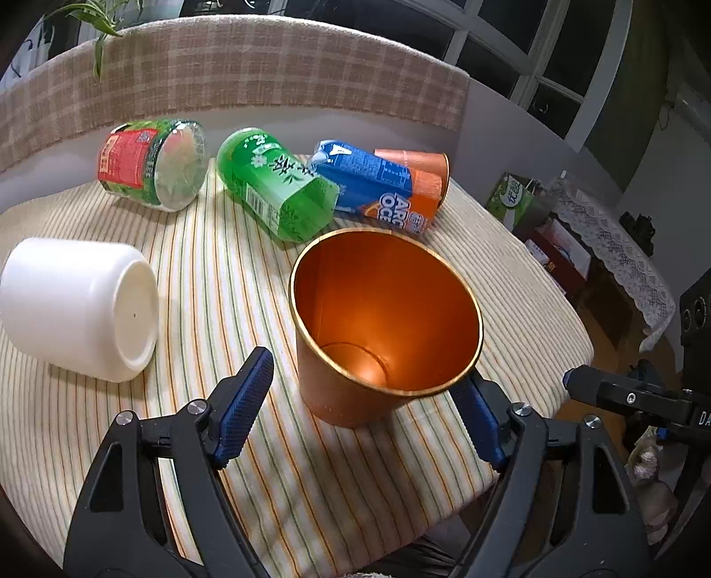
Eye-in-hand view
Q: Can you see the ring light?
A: Nope
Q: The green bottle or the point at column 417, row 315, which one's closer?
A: The point at column 417, row 315
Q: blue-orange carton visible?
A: Yep
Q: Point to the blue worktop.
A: Blue worktop not found
